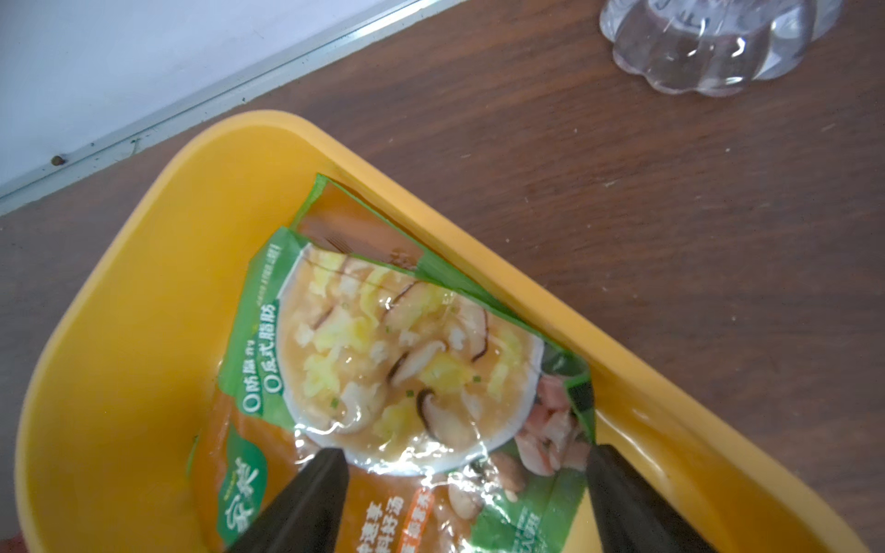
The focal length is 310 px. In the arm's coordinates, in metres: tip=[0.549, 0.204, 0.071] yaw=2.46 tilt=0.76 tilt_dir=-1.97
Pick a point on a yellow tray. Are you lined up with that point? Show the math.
Yellow tray: pixel (127, 367)
Spot straight below the gripper: (479, 424)
Gap right in the picture ~ -0.136 m
Gap up in the picture ~ 0.023 m
Picture right, in the arm's axes = (cos(yaw), sin(yaw)) = (cos(2.46), sin(2.46)) = (-0.777, 0.630)
Picture up, in the arm's axes = (-sin(yaw), cos(yaw)) = (-0.630, -0.777)
Move = gap right * picture right + gap up * picture up = -0.136 * (-0.777, 0.630) + 0.023 * (-0.630, -0.777) = (0.091, -0.104) m
Target = tip + move = (0.549, 0.204) + (0.091, -0.104) = (0.640, 0.100) m
Distance to move = sqrt(0.091**2 + (-0.104)**2) = 0.138 m
Lined up (within 0.02 m)? 0.138 >= 0.02, so no
